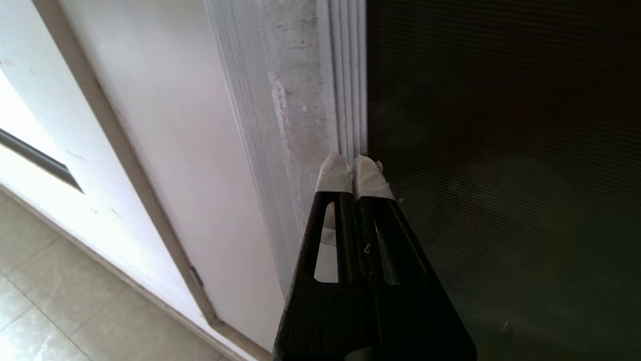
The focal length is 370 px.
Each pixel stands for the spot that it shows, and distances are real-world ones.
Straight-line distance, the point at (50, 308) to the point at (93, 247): 0.30 m.
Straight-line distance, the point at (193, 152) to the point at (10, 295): 1.66 m.
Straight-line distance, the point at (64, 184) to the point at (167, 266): 0.59 m.
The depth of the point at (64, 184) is 1.37 m.
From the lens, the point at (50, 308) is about 1.62 m away.
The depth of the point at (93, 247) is 1.70 m.
